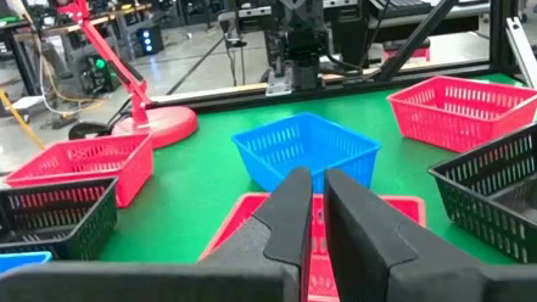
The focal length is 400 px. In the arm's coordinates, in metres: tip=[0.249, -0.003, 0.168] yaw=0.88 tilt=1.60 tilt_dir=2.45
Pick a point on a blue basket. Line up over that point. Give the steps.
Blue basket: pixel (303, 140)
Where the gripper would land: below the picture
Gap right in the picture: about 0.001 m
Gap up in the picture: about 0.399 m
Picture right, in the arm's axes = (cos(yaw), sin(yaw)) = (cos(0.88), sin(0.88)) = (0.637, 0.771)
Picture up, in the arm's axes = (-sin(yaw), cos(yaw)) = (-0.771, 0.637)
Move = gap right * picture right + gap up * picture up = 0.001 * (0.637, 0.771) + 0.399 * (-0.771, 0.637) = (-0.307, 0.255) m
New position = tip + move = (0.249, -0.003) + (-0.307, 0.255) = (-0.058, 0.252) m
Length of the move = sqrt((-0.307)^2 + 0.255^2) = 0.399 m
Lined up before the move (within 0.02 m)? 0.399 >= 0.02, so no
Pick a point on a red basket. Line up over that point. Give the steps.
Red basket: pixel (476, 119)
Where the gripper would land: below the picture
Gap right in the picture: about 0.198 m
Gap up in the picture: about 0.326 m
Picture right, in the arm's axes = (cos(yaw), sin(yaw)) = (cos(0.88), sin(0.88)) = (0.637, 0.771)
Picture up, in the arm's axes = (-sin(yaw), cos(yaw)) = (-0.771, 0.637)
Move = gap right * picture right + gap up * picture up = 0.198 * (0.637, 0.771) + 0.326 * (-0.771, 0.637) = (-0.125, 0.360) m
New position = tip + move = (0.249, -0.003) + (-0.125, 0.360) = (0.124, 0.357) m
Length of the move = sqrt((-0.125)^2 + 0.360^2) = 0.381 m
Lined up before the move (within 0.02 m)? 0.381 >= 0.02, so no
